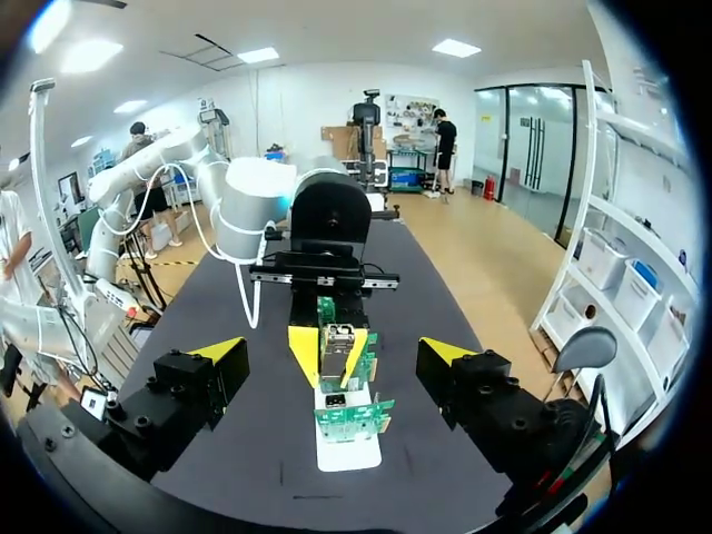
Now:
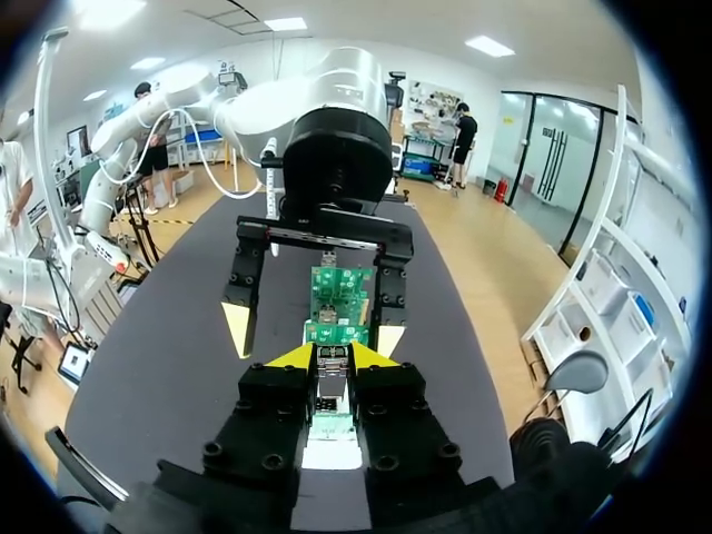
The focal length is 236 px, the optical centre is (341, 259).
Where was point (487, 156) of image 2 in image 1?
[471, 157]
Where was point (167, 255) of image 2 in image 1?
[176, 297]
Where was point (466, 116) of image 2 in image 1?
[444, 121]
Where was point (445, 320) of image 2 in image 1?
[442, 325]
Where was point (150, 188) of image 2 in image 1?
[148, 232]
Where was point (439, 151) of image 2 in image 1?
[423, 161]
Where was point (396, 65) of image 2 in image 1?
[369, 83]
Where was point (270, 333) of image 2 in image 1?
[284, 357]
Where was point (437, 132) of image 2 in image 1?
[419, 142]
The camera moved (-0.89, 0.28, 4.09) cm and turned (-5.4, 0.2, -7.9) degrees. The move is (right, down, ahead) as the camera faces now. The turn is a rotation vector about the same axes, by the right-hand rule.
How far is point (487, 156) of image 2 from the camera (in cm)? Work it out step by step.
Same point in image 1: (471, 157)
Lens distortion: too large to triangulate
Depth ≈ 367.5 cm
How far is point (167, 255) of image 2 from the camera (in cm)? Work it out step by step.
Same point in image 1: (176, 297)
Lens distortion: too large to triangulate
Depth ≈ 46.4 cm
